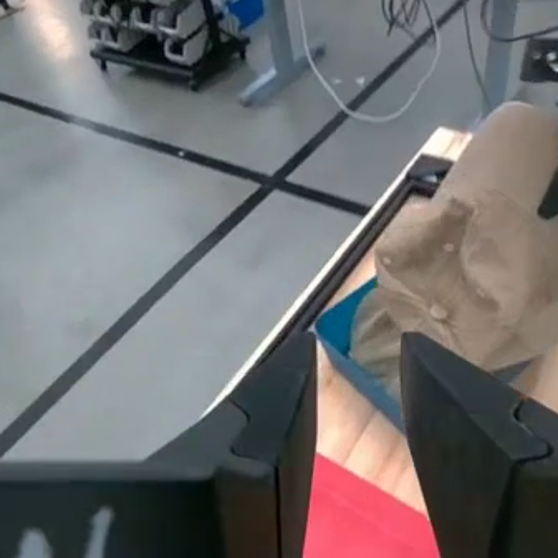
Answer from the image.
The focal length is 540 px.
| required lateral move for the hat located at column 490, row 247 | right |
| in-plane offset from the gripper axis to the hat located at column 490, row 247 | right 140 mm / down 85 mm |
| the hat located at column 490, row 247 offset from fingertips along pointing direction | 336 mm |
